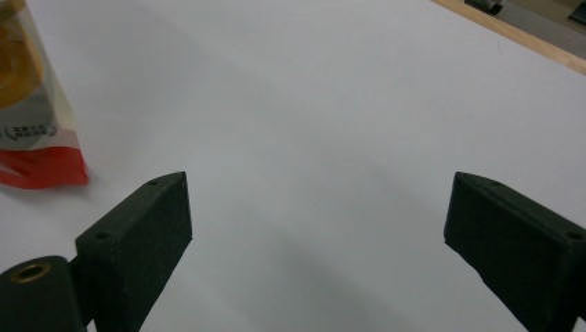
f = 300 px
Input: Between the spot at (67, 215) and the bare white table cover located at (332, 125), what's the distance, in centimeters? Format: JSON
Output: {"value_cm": 15.5}
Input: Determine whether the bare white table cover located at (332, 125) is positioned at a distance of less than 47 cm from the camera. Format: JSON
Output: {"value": true}
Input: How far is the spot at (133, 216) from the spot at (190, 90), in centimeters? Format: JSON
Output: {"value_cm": 14.9}
